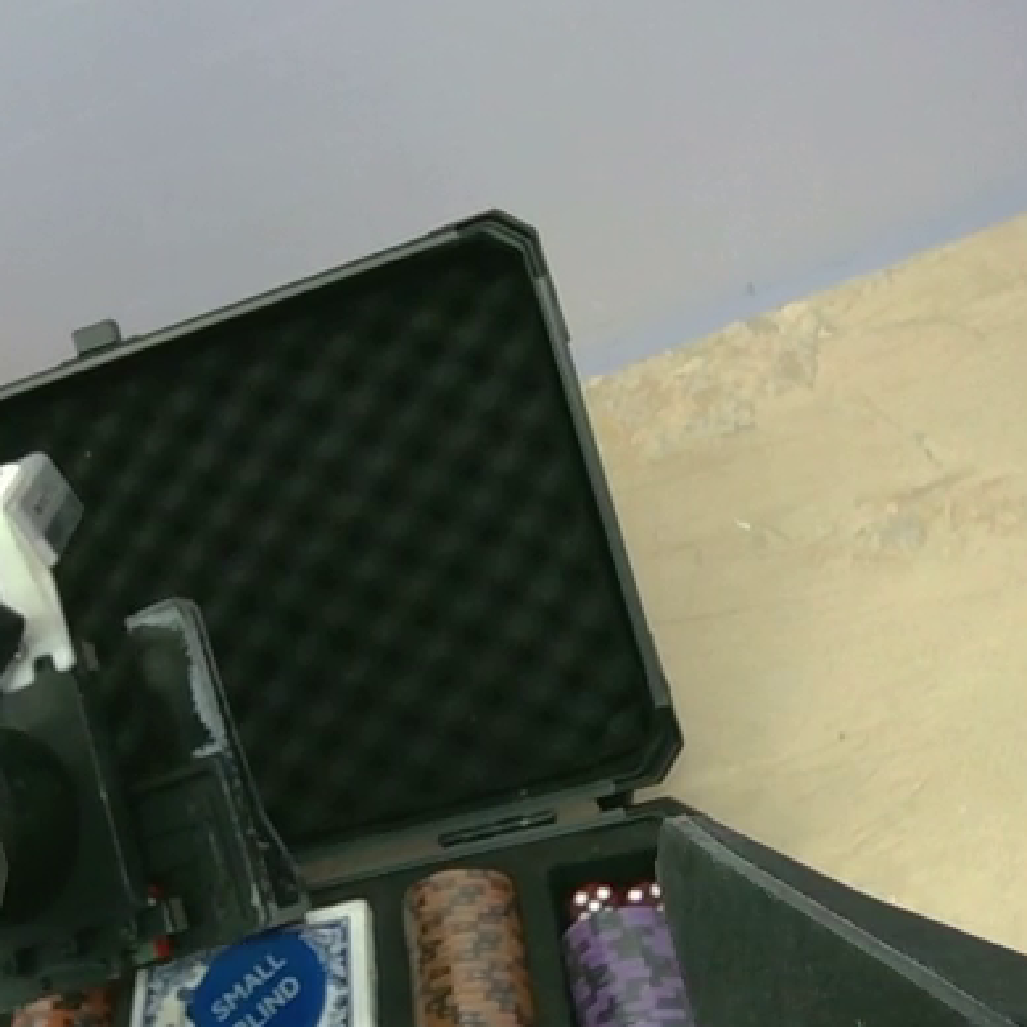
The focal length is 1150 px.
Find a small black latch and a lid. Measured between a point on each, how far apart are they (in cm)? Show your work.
Small black latch: at (99, 339), depth ≈ 43.3 cm
Lid: at (323, 452), depth ≈ 43.9 cm
Gap across the image ≈ 9.5 cm
Depth gap = 43.9 − 43.3 = 0.6 cm
Straight-line distance = √(gap across the image² + depth gap²) = √(9.5² + 0.6²) = 9.5 cm
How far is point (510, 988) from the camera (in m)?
0.361
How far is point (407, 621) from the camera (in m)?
0.438
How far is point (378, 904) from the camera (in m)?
0.410
